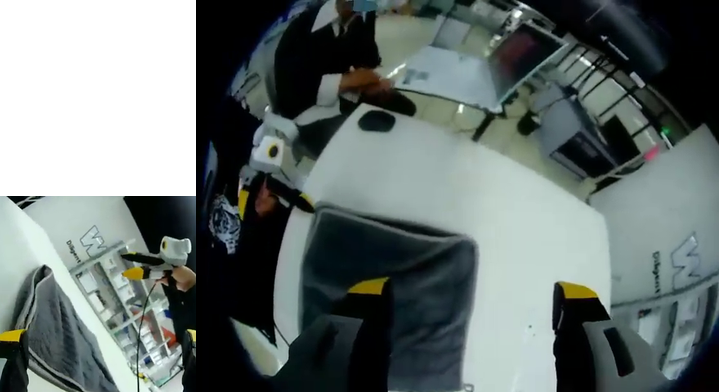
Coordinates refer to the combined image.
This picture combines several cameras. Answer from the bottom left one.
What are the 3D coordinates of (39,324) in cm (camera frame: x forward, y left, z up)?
(18.8, 8.9, -5.0)

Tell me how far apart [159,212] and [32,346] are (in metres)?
3.044

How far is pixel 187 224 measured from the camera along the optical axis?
71.32 inches

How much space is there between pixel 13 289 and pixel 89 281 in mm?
2478

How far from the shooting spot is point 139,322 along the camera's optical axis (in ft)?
11.008

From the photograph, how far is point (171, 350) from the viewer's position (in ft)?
14.116

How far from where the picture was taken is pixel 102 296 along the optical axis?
325.1cm

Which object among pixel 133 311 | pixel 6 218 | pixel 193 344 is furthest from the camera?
pixel 133 311

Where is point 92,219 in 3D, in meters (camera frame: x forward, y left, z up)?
(2.560, 0.138, 1.605)

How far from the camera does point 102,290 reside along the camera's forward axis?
125.79 inches

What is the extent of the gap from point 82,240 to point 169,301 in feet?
10.251

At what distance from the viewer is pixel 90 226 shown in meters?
2.621

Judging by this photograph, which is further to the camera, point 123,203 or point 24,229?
point 123,203

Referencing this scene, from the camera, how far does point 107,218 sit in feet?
8.609

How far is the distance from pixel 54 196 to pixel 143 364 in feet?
17.692

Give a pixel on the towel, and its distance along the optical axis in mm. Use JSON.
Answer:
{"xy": [61, 340], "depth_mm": 226}

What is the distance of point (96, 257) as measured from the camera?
9.287 ft

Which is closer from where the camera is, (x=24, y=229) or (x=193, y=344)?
(x=193, y=344)
